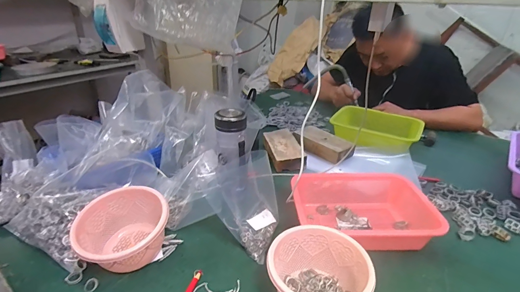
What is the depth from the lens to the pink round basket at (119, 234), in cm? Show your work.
Edges: (70, 230), (164, 230)
Real size across the line of sight ≈ 16.6 cm
Size in pixels = 164 - 70 = 94 px
Focal length ≈ 290 px
Distance from the camera = focal length × real size / size in pixels = 290 × 16.6 / 94 = 51.2 cm
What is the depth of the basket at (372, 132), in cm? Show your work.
Edges: (329, 120), (420, 138)
Real size across the line of sight ≈ 30.2 cm
Size in pixels = √((420 - 329)² + (138 - 120)²) = 93 px
Distance from the camera = focal length × real size / size in pixels = 290 × 30.2 / 93 = 94.2 cm
